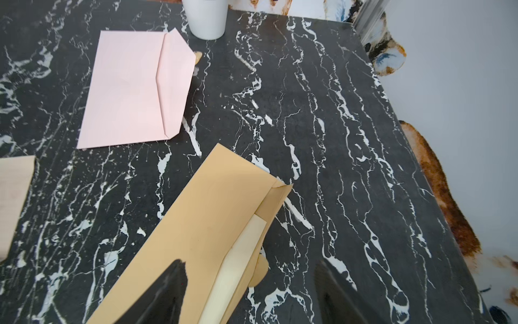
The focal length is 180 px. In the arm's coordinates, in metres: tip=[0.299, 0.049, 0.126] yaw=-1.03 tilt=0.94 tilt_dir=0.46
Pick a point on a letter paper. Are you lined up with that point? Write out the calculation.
Letter paper: pixel (238, 261)
Going straight down, the gripper lands at: (240, 265)
Offset right in the picture: about -0.002 m
Offset up in the picture: about 0.004 m
Picture right, in the arm's axes = (cos(yaw), sin(yaw)) = (cos(-1.03), sin(-1.03)) = (0.515, -0.857)
Picture up, in the arm's axes = (-sin(yaw), cos(yaw)) = (0.857, 0.515)
Move = offset right * picture right + offset up * picture up = -0.002 * (0.515, -0.857) + 0.004 * (0.857, 0.515) = (0.002, 0.004) m
Goal = tip + move = (0.299, 0.049) + (0.002, 0.004) = (0.301, 0.053) m
Distance to move = sqrt(0.002^2 + 0.004^2) = 0.004 m
Lined up (within 0.02 m)? 0.004 < 0.02, so yes
